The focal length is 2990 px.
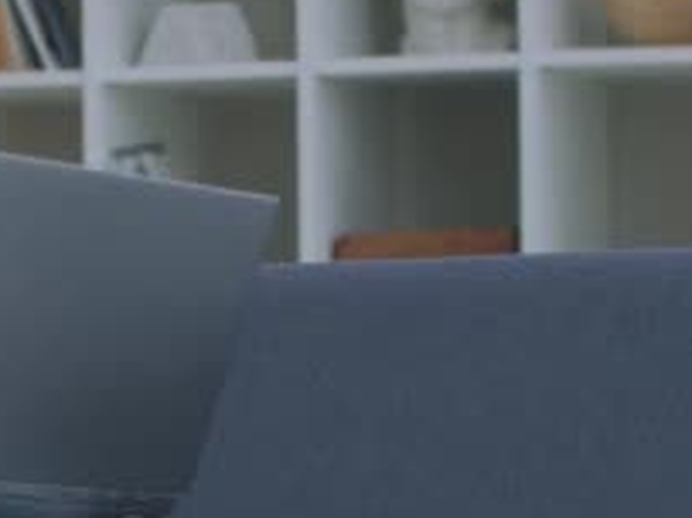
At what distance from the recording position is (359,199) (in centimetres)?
384

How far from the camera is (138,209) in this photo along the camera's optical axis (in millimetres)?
2075

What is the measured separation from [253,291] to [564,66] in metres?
1.14

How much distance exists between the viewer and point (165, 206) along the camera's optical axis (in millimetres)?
2098

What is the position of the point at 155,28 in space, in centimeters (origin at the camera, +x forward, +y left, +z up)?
(387, 25, 30)

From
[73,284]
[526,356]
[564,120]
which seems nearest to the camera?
[73,284]

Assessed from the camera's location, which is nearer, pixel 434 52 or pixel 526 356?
pixel 526 356

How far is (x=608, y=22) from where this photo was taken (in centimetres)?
380

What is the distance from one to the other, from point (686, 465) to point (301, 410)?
0.33m

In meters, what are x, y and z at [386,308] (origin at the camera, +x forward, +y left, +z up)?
(2.52, -0.03, -0.04)

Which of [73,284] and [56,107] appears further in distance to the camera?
[56,107]

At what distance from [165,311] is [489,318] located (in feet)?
1.39

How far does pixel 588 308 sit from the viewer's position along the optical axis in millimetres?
2456

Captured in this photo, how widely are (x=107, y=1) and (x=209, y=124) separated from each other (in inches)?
13.9

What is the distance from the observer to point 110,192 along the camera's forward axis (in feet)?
6.72

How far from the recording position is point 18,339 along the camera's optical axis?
2027 millimetres

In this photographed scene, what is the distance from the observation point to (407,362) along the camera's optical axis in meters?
2.50

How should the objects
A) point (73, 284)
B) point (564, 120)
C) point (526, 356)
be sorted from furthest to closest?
1. point (564, 120)
2. point (526, 356)
3. point (73, 284)

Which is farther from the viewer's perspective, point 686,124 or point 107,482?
point 686,124

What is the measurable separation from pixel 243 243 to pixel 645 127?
1.82 meters

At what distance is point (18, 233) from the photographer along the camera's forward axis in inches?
78.4

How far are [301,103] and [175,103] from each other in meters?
0.34

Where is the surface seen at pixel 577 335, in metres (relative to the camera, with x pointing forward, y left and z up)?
(2.45, -0.19, -0.06)
